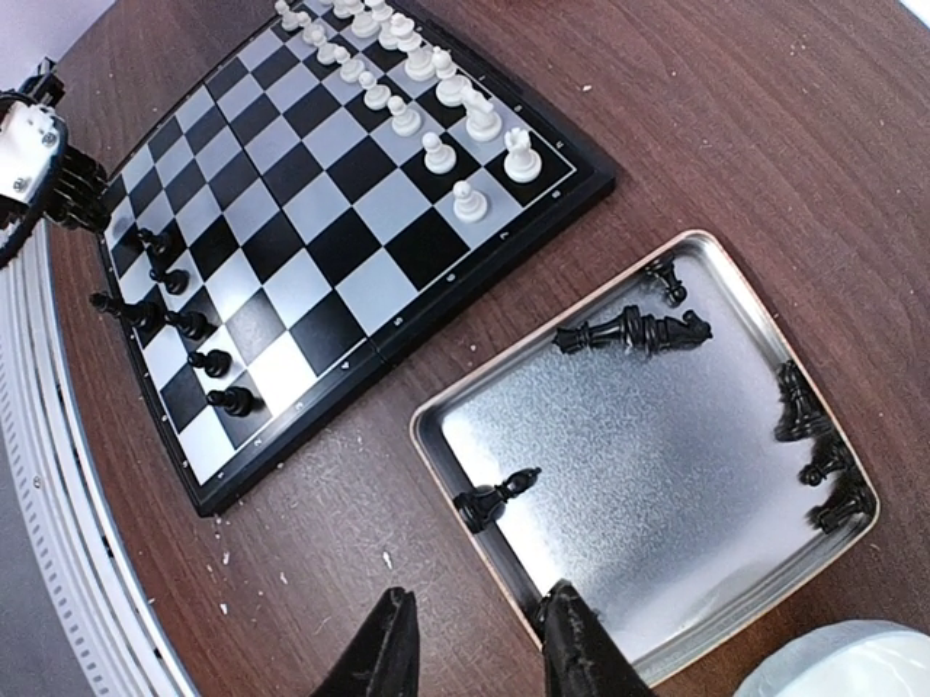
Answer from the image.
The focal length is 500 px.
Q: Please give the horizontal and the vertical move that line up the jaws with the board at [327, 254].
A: 7.6 centimeters left and 3.2 centimeters up, then it's aligned.
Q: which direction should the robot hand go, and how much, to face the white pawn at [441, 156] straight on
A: That's 1.8 centimeters left and 7.9 centimeters up.
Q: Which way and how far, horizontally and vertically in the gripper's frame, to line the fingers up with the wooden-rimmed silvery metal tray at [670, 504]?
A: The sideways and vertical offset from the gripper's axis to the wooden-rimmed silvery metal tray at [670, 504] is 8.7 centimeters right and 6.0 centimeters down.
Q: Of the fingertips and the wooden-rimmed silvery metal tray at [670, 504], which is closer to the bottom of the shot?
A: The fingertips are nearer the bottom of the shot than the wooden-rimmed silvery metal tray at [670, 504].
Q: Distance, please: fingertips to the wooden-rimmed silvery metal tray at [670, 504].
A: Around 14.2 centimeters to the wooden-rimmed silvery metal tray.
